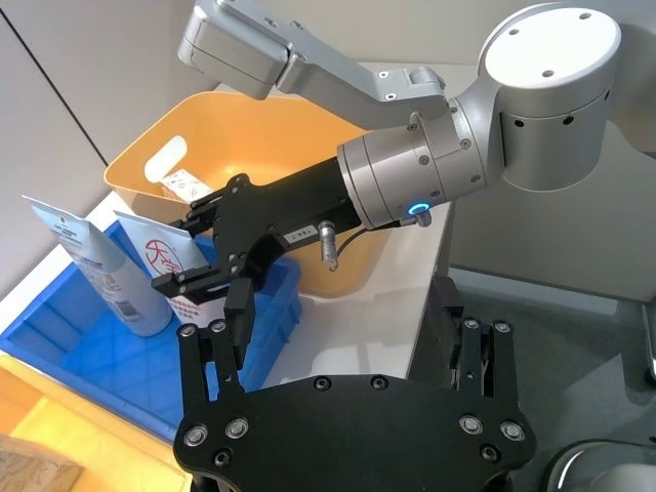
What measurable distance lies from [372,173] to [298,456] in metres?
0.147

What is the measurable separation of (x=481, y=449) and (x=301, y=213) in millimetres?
158

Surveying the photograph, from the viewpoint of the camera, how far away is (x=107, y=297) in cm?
37.0

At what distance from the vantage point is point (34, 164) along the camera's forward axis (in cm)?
52.1

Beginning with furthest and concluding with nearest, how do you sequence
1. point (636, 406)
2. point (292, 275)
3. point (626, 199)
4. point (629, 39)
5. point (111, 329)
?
point (636, 406) → point (626, 199) → point (111, 329) → point (292, 275) → point (629, 39)

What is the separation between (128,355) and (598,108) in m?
0.440

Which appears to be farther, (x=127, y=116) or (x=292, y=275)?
(x=127, y=116)

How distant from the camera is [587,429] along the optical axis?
3.386 feet

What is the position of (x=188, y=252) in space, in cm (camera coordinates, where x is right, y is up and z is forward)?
(-9.7, -0.4, 28.1)

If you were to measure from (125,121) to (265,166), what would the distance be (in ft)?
0.819

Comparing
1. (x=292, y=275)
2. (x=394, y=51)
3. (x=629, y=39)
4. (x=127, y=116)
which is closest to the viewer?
(x=629, y=39)

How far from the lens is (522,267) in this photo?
124.3cm

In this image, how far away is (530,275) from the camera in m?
1.261

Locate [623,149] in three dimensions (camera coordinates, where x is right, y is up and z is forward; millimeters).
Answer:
(628, 206, 844)

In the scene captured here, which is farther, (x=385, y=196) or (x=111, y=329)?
(x=111, y=329)

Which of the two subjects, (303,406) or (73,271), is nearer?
(303,406)

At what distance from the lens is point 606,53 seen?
16.8cm

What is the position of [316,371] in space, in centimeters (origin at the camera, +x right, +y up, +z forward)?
(-1.0, -11.8, 38.0)

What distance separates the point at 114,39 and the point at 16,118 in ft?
0.609

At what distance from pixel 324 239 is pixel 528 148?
116mm

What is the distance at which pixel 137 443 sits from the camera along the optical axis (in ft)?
1.024

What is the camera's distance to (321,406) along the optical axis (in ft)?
0.370

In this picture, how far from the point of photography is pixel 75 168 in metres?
0.580
